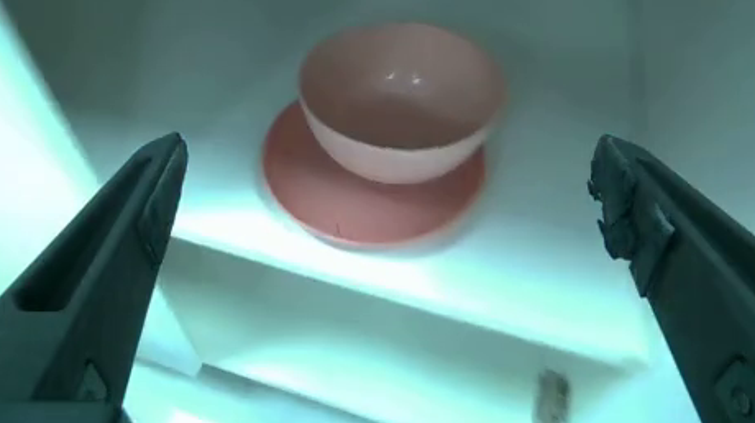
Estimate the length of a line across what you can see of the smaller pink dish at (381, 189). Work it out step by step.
Physical size ≈ 15.6 cm
Edge pixels: (262, 159), (464, 210)
Size in the image = √((464 − 262)² + (210 − 159)²) = 208 px
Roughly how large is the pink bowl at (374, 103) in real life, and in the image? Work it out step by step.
Physical size ≈ 14.2 cm
Edge pixels: (301, 103), (503, 103)
Size in the image = 503 − 301 = 202 px
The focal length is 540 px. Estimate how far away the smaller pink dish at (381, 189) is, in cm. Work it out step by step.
Distance = focal length × physical size ÷ size in the image = 540 × 15.6 ÷ 208 = 40.5 cm
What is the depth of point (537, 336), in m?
0.34
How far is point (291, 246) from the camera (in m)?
0.38
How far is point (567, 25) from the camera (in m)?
0.52
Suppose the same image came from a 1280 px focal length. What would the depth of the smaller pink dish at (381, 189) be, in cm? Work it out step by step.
Distance = focal length × physical size ÷ size in the image = 1280 × 15.6 ÷ 208 = 96.0 cm
